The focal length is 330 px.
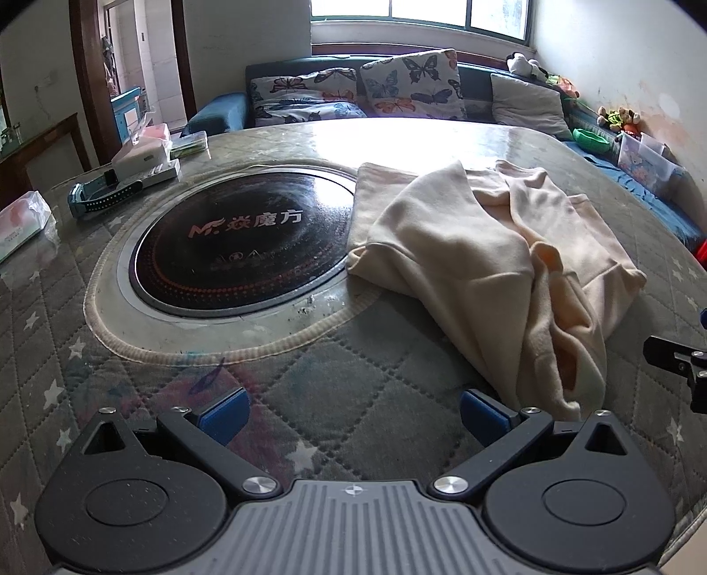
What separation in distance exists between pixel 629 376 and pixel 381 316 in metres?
0.189

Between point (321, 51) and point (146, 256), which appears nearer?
point (146, 256)

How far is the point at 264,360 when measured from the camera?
0.189m

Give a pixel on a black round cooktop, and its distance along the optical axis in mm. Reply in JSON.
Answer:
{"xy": [238, 239], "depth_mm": 278}

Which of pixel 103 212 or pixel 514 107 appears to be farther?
pixel 514 107

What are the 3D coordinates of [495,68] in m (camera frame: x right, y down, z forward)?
(1.092, -1.914, 1.906)

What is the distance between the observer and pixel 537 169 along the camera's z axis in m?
0.370

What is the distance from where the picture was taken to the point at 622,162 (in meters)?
1.396

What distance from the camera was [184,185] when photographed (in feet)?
1.191

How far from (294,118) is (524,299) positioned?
166.1 cm

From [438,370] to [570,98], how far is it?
274.6cm

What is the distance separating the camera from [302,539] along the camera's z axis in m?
0.048

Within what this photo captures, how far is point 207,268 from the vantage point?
0.252 metres

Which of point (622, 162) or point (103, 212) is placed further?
point (622, 162)

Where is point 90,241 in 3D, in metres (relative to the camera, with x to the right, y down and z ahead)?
(-0.316, -0.082, 0.289)

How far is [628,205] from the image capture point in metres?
0.371

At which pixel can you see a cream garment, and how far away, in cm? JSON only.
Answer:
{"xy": [486, 252], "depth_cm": 18.2}

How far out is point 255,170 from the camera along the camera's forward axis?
38.4 centimetres

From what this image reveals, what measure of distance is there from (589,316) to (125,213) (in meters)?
0.475
